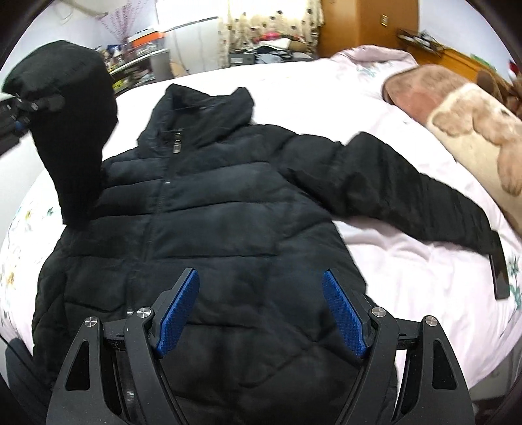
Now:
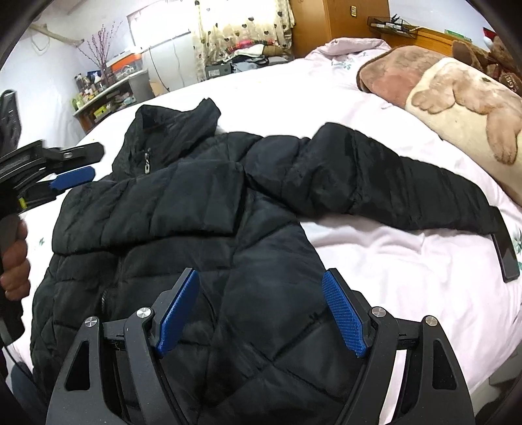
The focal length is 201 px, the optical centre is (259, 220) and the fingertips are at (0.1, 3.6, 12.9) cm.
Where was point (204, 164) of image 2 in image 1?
[244, 152]
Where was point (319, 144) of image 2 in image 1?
[355, 151]
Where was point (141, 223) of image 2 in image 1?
[172, 204]
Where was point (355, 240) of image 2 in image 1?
[378, 243]
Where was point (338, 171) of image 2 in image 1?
[371, 179]
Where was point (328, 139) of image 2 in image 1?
[363, 149]
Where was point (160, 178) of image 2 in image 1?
[196, 161]
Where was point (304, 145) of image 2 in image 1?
[338, 149]
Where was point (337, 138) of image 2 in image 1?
[370, 148]
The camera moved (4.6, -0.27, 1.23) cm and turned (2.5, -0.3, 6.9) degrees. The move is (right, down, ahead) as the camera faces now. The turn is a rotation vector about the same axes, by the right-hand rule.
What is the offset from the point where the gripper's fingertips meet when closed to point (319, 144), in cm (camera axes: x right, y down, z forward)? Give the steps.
In image 1: (355, 151)
Lens distortion: too large to triangulate
Depth by eye ≈ 24.2 cm
Right of the camera ≈ 7.9 cm
Down from the camera ≈ -9.9 cm
Offset = (right, down, depth) − fingertips = (7.9, -9.9, 24.2) − (0.1, 3.6, 12.9) = (7.8, -13.5, 11.3) cm
Between the fingers? no
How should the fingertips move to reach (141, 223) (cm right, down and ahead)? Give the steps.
In image 1: (172, 204)
Lens distortion: too large to triangulate
Depth by eye ≈ 22.1 cm
Right of the camera ≈ -14.8 cm
Down from the camera ≈ 0.4 cm
Offset = (right, down, depth) − fingertips = (-14.8, 0.4, 22.1) − (0.1, 3.6, 12.9) = (-14.9, -3.2, 9.2) cm
Between the fingers? no
